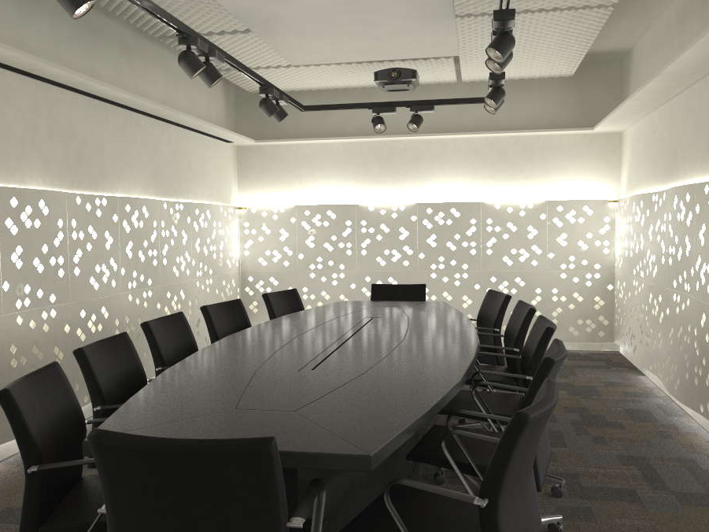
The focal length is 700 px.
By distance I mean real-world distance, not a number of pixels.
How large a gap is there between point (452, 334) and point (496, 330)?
39.2 inches

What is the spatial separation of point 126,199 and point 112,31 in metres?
1.13

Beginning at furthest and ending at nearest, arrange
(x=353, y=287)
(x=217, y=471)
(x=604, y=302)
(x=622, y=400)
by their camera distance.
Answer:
(x=353, y=287) → (x=604, y=302) → (x=622, y=400) → (x=217, y=471)

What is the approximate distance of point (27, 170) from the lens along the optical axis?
12.5 ft

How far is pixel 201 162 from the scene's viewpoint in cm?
619

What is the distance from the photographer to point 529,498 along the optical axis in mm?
1801

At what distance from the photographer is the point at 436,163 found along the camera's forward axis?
6750mm

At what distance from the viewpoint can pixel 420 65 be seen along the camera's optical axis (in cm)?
572

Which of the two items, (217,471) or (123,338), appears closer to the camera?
(217,471)

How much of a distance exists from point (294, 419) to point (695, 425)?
123 inches

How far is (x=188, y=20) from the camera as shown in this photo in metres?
4.39

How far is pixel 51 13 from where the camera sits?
4025mm

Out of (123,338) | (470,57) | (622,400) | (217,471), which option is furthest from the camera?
(470,57)

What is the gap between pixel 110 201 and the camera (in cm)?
456

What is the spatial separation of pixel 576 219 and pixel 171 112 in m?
3.68

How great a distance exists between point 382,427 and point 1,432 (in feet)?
8.30

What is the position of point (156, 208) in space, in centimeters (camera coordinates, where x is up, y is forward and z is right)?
(42, 517, -148)

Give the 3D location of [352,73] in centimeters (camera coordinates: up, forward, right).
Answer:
(164, 599, -1)

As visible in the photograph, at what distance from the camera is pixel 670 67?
12.5ft

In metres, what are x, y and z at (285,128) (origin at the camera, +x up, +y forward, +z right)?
(1.37, 6.99, -0.69)

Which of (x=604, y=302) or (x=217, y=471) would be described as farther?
(x=604, y=302)

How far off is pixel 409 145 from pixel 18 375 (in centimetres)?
428

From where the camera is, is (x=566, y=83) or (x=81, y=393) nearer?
(x=81, y=393)
